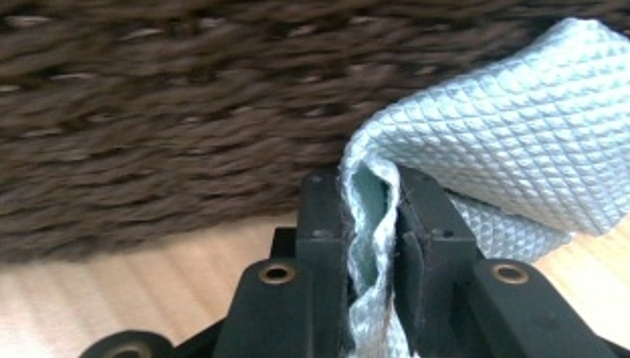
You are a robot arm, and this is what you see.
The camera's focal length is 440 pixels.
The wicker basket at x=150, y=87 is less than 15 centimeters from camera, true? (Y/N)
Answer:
Y
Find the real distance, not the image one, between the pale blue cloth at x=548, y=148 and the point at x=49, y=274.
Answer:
About 14.1 centimeters apart.
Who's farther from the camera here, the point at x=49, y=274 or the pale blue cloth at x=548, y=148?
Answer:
The more distant is the point at x=49, y=274.
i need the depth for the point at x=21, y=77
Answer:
7.3 centimeters, roughly.
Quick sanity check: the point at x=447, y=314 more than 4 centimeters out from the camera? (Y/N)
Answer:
Y
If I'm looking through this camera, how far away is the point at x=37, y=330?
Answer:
Depth: 13.0 centimeters.
